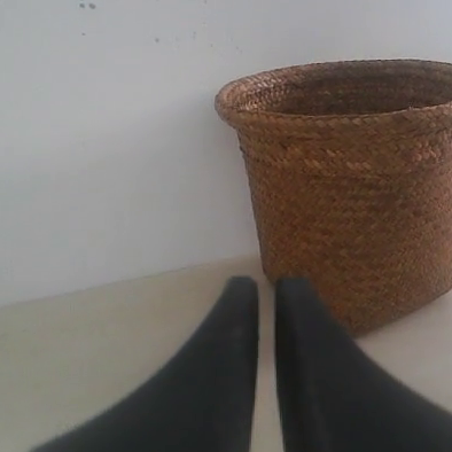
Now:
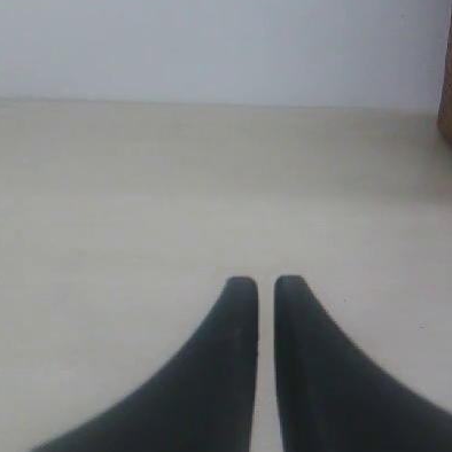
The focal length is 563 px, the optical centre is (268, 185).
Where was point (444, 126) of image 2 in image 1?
[268, 276]
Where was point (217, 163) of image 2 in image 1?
[48, 372]
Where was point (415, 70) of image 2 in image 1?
[233, 223]
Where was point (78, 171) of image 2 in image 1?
out of view
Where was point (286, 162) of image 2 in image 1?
[123, 350]
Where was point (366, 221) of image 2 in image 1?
hidden
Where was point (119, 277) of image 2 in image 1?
out of view
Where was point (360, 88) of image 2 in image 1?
[187, 250]
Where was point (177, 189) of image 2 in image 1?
[4, 420]
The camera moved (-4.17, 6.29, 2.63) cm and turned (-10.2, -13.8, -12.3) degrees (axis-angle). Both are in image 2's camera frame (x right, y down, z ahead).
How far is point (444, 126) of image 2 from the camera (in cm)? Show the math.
In image 1: (268, 276)
Lens distortion: small
Corrected for the turn = (268, 276) rotated by (10.2, 13.8, 12.3) degrees = (396, 189)
Parallax in y = 189 - 126 = 63 px
Pixels from centre = 189 - 185 = 4 px
Depth = (focal length × move down - pixels from centre × move ahead) / parallax = (563 × 6.29 - 4 × 2.63) / 63 = (3541.27 - 10.52) / 63 = 3530.75 / 63 = 56.0 cm
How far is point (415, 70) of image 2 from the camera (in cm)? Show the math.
In image 1: (233, 223)
Lens distortion: small
Corrected for the turn = (233, 223) rotated by (10.2, 13.8, 12.3) degrees = (373, 129)
Parallax in y = 129 - 70 = 59 px
Pixels from centre = 129 - 185 = -56 px
Depth = (focal length × move down - pixels from centre × move ahead) / parallax = (563 × 6.29 - (-56) × 2.63) / 59 = (3541.27 - (-147.28)) / 59 = 3688.55 / 59 = 62.5 cm
